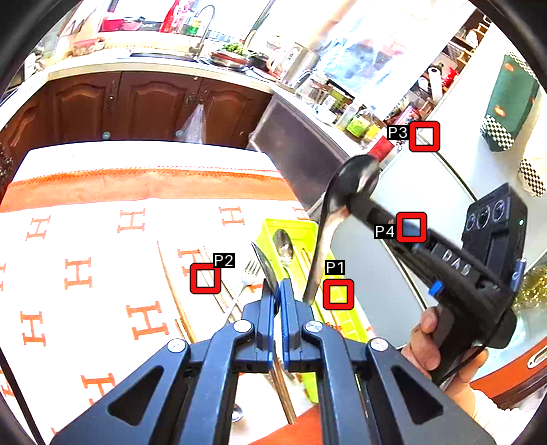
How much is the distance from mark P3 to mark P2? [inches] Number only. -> 26.7
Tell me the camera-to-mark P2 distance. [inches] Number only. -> 10.8
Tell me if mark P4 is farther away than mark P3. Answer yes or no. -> No.
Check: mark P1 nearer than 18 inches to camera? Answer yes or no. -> Yes.
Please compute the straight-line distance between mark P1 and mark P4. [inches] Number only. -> 9.5
